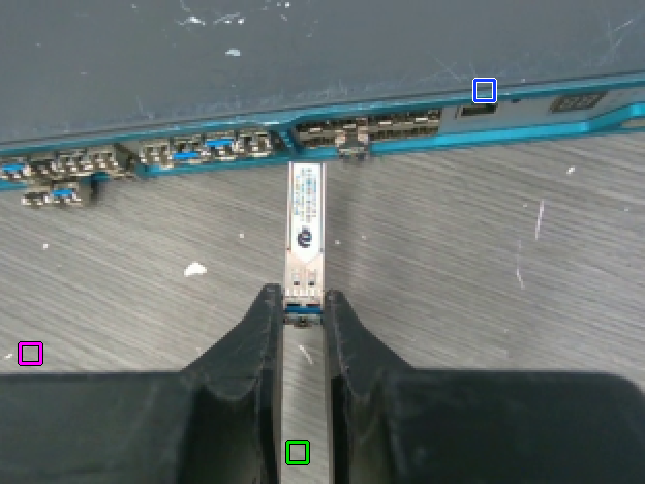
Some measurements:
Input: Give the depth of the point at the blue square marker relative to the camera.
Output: 0.154 m
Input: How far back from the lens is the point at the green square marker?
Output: 0.181 m
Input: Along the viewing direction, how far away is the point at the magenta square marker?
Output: 0.207 m
